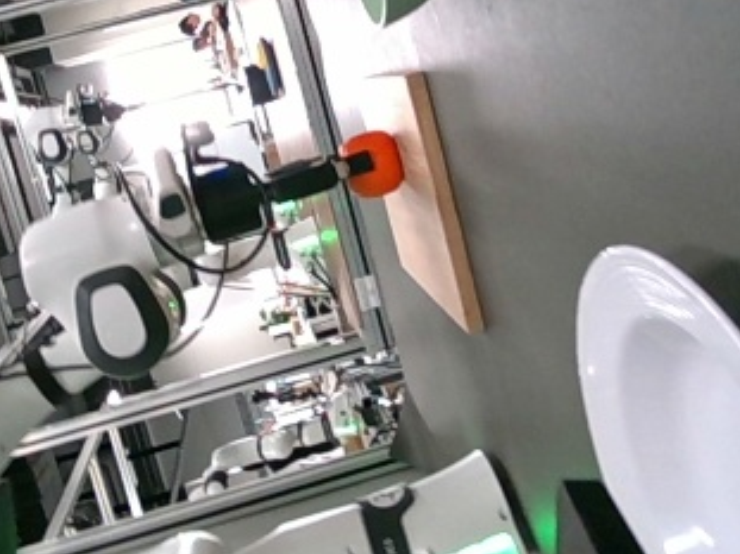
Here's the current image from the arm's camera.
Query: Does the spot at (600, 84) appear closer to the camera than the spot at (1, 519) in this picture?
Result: no
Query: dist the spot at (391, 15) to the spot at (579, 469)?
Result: around 13.2 in
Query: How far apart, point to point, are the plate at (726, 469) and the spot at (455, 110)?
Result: around 14.9 in
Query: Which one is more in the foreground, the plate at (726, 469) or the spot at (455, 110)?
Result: the plate at (726, 469)
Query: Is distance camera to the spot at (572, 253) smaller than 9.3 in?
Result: no
